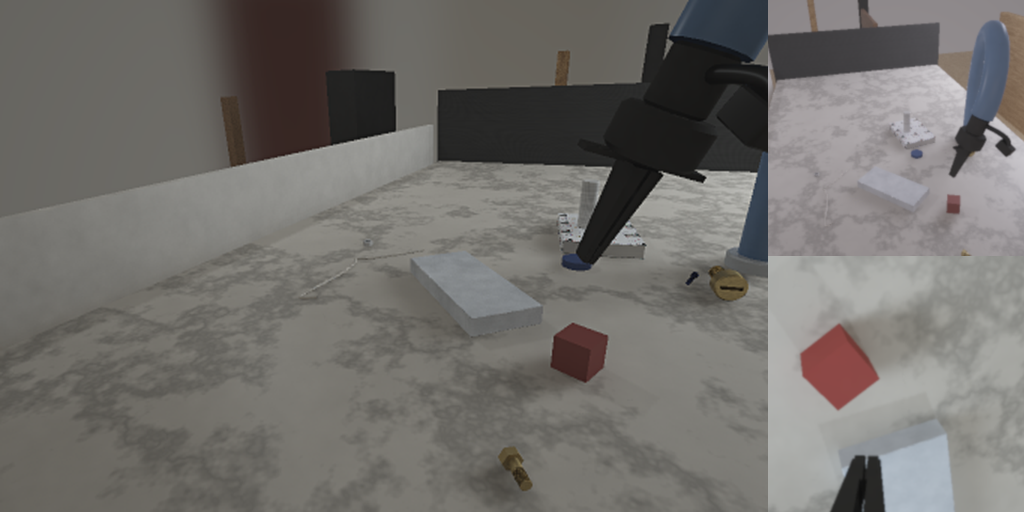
What depth does the camera see the cube at (838, 368) at?
About 8.8 in.
Measure point (816, 306) to the cube at (838, 368), straight line.
About 2.0 in.
What's the distance between the box at (915, 503) and point (912, 495)?
About 0.5 in.
How far into the scene is point (768, 451), counting from the camera?
About 11.2 in.
